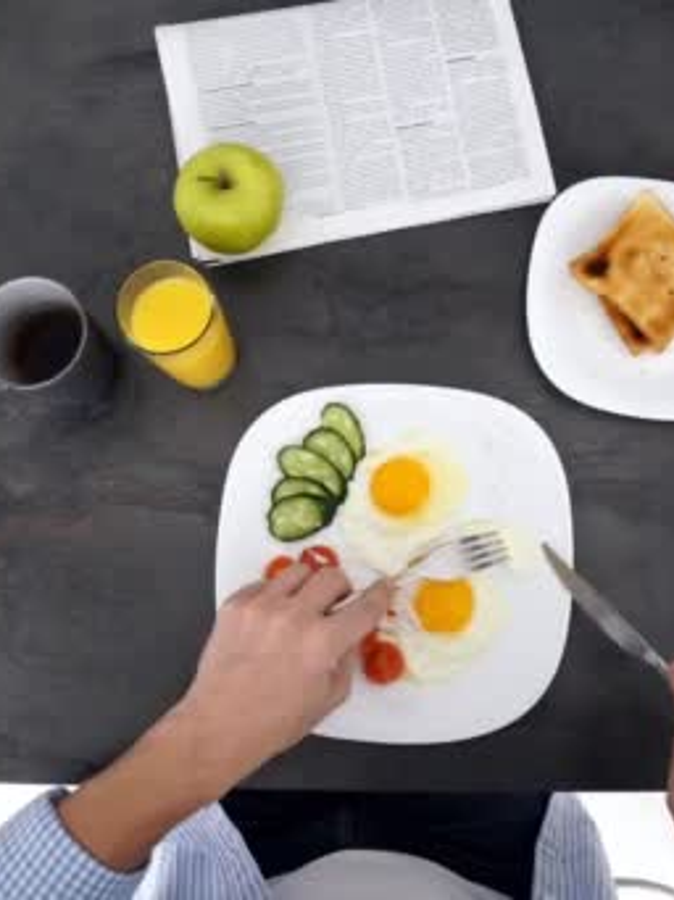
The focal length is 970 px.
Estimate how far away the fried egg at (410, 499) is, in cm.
100.9
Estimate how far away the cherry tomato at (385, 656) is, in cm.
97.4
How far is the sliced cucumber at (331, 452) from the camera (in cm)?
100.7
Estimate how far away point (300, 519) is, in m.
0.993
